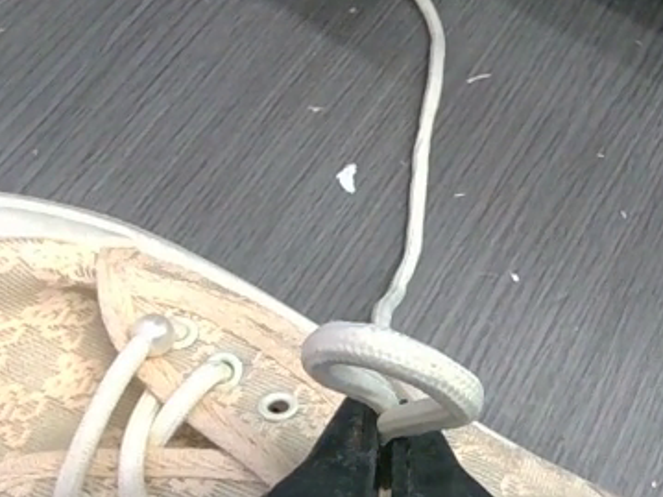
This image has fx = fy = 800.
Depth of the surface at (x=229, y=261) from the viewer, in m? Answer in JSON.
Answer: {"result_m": 0.245}
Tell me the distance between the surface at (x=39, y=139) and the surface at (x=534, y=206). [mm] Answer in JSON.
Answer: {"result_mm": 159}
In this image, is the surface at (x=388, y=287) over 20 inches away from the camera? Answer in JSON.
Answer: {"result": false}
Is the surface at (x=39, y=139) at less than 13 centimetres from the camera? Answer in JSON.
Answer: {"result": false}
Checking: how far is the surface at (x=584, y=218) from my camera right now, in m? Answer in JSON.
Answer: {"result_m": 0.269}
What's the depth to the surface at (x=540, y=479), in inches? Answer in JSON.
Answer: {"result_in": 6.6}
